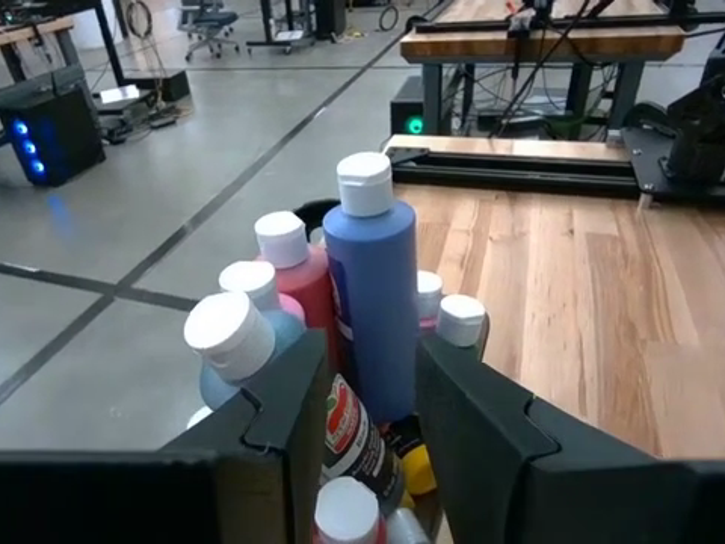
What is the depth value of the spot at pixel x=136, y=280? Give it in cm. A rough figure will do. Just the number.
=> 202
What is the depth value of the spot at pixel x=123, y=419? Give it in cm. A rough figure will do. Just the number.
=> 141
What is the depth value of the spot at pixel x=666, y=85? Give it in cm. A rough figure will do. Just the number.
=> 338
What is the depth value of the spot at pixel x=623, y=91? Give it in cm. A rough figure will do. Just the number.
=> 148
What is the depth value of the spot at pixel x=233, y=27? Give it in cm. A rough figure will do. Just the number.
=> 593
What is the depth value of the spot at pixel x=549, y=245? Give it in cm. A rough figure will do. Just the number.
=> 54
